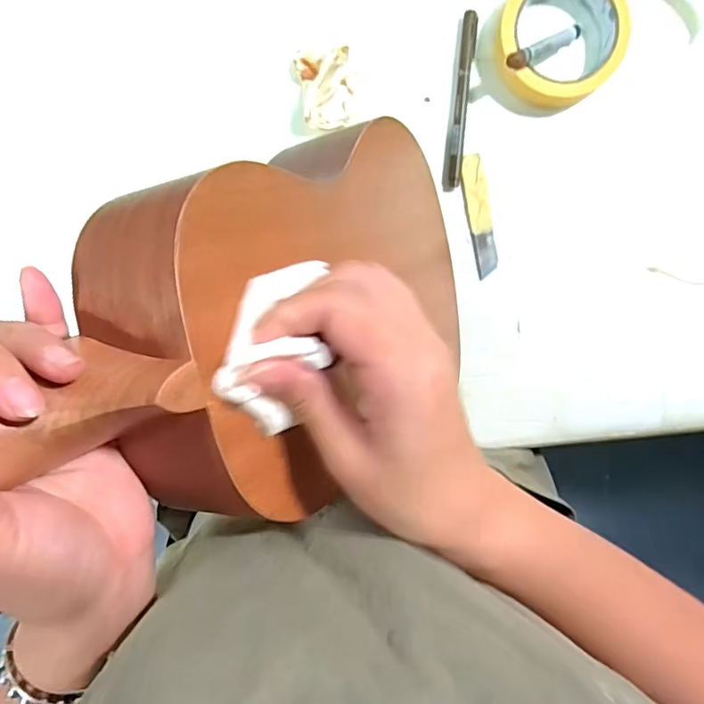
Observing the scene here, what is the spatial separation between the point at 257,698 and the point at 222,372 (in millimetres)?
101

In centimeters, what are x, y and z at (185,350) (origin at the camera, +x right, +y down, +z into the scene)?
(-5.8, 0.0, 18.0)

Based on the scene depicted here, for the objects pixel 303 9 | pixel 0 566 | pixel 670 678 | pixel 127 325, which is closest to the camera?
pixel 0 566

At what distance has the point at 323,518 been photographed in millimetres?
238

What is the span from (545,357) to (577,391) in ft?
0.133

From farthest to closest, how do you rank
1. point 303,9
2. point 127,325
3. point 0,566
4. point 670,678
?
point 303,9 → point 670,678 → point 127,325 → point 0,566

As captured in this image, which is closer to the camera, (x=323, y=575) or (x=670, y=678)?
(x=323, y=575)

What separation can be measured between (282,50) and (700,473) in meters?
1.577

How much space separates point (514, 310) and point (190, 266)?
12.98 inches

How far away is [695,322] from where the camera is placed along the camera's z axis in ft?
1.455

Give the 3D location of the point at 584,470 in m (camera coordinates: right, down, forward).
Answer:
(0.817, 0.419, 1.833)

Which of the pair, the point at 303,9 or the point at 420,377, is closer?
the point at 420,377

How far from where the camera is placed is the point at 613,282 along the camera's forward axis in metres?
0.445

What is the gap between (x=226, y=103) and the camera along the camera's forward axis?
17.44 inches

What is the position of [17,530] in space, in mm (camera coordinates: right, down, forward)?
(-100, 53, 155)

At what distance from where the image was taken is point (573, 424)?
0.453m

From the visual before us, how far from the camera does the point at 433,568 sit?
200mm

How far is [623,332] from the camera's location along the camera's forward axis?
17.57 inches

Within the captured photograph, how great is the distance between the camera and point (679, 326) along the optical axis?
0.444 m

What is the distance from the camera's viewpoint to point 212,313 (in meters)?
0.189

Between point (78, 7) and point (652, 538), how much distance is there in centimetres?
193.3

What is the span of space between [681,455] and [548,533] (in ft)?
5.098

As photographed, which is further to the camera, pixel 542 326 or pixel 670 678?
pixel 542 326
